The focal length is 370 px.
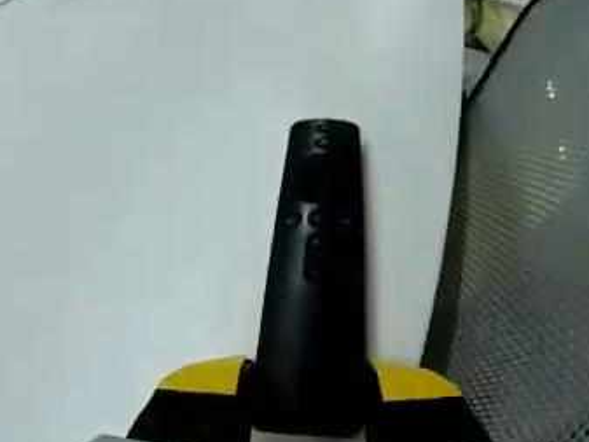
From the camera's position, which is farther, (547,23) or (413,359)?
(547,23)

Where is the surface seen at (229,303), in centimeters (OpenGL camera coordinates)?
(-2.7, -3.4, -15.0)

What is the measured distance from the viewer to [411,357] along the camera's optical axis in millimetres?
129

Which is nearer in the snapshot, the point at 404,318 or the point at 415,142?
the point at 404,318

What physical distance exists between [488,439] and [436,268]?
0.305 ft

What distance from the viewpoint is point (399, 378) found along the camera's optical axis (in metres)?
0.093

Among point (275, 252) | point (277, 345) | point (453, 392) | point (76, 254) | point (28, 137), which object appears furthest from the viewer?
point (28, 137)

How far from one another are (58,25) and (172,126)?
1.123 ft

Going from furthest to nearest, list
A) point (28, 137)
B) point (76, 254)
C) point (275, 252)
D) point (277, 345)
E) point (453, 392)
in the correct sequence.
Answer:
point (28, 137) > point (76, 254) > point (275, 252) > point (277, 345) > point (453, 392)

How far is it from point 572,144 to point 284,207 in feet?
0.432

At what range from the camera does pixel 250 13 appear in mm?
322

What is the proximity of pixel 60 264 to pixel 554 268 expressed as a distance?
229 mm

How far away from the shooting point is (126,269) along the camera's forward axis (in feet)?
0.530

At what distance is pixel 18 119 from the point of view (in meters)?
0.245

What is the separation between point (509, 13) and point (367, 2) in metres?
0.799

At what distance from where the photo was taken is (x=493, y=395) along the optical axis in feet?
0.398

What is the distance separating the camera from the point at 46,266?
16.3 centimetres

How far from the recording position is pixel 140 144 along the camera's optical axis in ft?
0.699

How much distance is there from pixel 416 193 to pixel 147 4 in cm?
39.3

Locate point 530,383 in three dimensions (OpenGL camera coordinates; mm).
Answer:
(86, -65, -109)

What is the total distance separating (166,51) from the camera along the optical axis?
0.284 metres

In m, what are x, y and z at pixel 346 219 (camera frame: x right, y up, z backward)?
(0.020, 0.000, -0.139)
